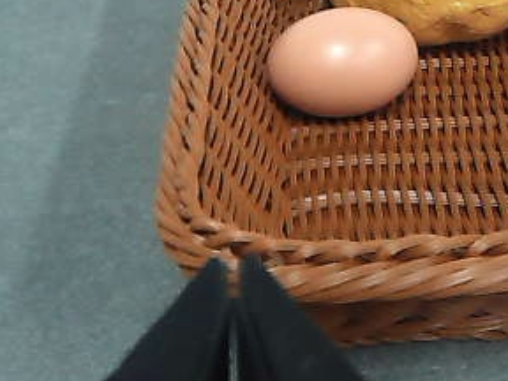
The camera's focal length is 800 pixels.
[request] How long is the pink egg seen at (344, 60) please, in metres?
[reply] 0.059
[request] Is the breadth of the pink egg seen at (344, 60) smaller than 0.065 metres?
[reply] yes
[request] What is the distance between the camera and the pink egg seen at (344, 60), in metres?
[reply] 0.304
